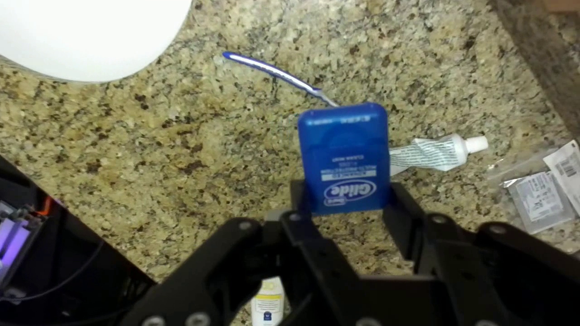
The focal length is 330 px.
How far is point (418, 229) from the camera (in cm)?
13.5
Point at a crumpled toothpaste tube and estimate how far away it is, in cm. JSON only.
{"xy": [435, 152], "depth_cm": 36.3}
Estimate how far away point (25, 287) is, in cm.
63.6
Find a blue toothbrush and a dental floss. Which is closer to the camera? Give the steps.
Blue toothbrush: pixel (272, 69), depth ≈ 36.3 cm
Dental floss: pixel (345, 154), depth ≈ 15.5 cm
Depths: 15.5 < 36.3
Closer to the camera: dental floss
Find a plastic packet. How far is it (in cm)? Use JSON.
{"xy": [539, 199], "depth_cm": 41.3}
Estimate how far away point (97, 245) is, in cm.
62.6
